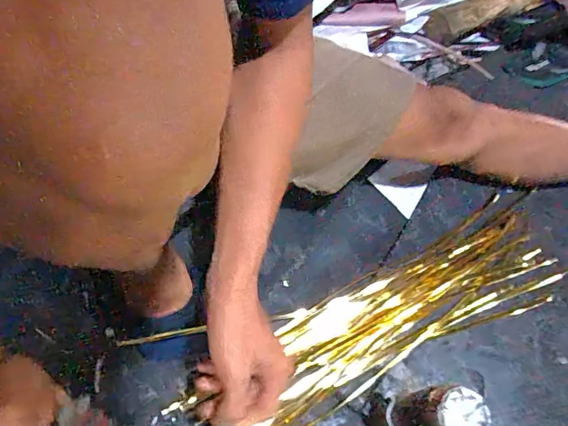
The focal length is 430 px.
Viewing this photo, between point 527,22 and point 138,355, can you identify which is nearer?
point 138,355

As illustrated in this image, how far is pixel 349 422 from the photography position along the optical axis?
509 mm

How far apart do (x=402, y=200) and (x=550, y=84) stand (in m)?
0.426

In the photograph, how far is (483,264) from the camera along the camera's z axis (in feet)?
1.994

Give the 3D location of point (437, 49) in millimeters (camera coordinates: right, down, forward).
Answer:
(284, -303, 804)

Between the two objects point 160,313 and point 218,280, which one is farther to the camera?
point 160,313

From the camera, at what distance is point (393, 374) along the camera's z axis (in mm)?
539

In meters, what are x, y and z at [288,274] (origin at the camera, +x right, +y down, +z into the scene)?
(0.006, 0.087, 0.605)

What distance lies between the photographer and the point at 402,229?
0.640 meters

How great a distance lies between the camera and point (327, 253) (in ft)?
2.067

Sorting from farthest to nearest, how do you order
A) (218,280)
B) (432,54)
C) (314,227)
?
(432,54) > (314,227) > (218,280)

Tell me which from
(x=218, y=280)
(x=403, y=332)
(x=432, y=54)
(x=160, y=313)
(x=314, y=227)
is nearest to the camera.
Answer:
(x=218, y=280)

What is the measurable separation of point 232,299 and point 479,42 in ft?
2.557

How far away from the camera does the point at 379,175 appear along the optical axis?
697 millimetres

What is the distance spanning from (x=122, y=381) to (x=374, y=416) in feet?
0.990

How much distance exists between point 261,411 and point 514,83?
79.7 cm

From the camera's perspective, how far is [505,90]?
2.722 feet

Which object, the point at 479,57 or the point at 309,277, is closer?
the point at 309,277

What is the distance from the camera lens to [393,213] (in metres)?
0.650

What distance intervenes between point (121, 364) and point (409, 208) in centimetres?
45.8

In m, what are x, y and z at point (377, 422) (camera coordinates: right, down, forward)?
(0.111, 0.250, 0.508)

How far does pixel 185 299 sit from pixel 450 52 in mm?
662

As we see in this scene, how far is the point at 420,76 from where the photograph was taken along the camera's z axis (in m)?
0.791
